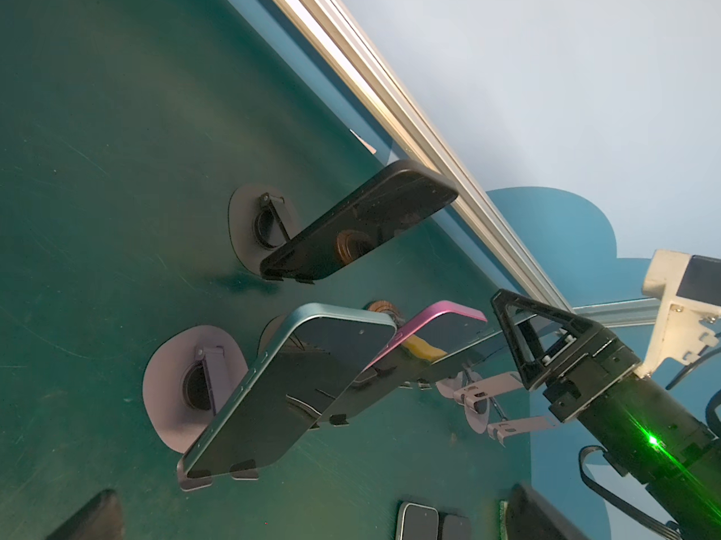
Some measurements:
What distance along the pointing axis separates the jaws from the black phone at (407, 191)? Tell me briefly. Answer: 169 millimeters ahead.
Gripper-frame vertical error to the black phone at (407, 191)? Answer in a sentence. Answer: In the gripper's own frame, the vertical correction needed to align with the black phone at (407, 191) is 32 millimeters up.
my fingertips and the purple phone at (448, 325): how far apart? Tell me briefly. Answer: About 165 millimeters.
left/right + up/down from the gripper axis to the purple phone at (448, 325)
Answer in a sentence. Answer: It's 85 millimeters right and 37 millimeters down in the gripper's frame.
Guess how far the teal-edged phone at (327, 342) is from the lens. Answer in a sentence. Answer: The depth is 184 millimeters.
